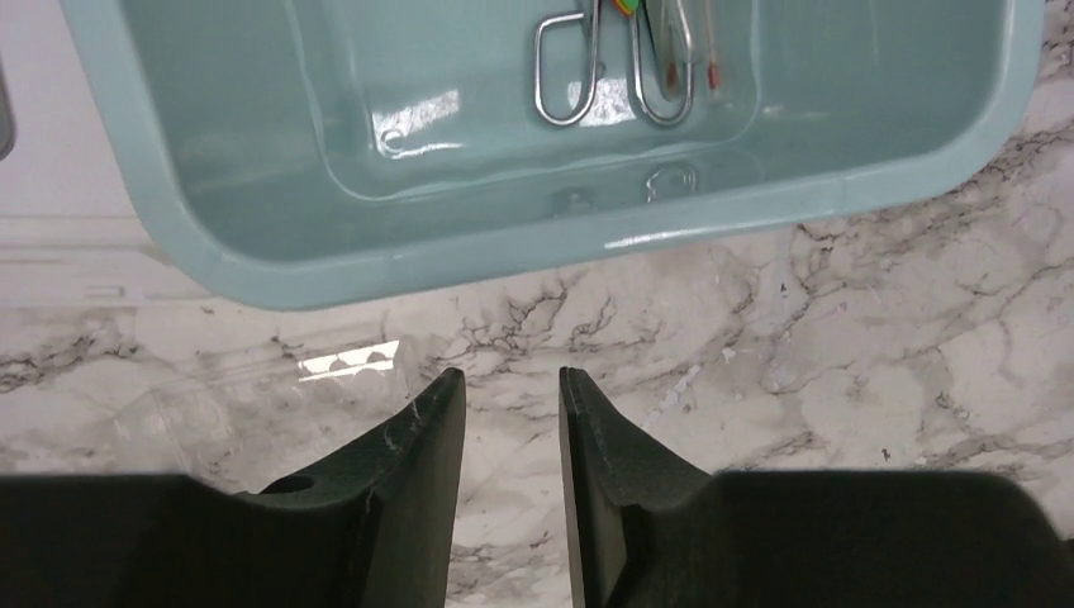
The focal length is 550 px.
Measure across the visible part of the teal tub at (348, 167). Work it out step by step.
Physical span ≈ 20.8 cm
Edges: (115, 154), (992, 154)
Span in the image = 992 − 115 = 877 px
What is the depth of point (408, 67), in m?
0.245
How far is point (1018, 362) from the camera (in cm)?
33.3
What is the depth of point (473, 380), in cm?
28.9
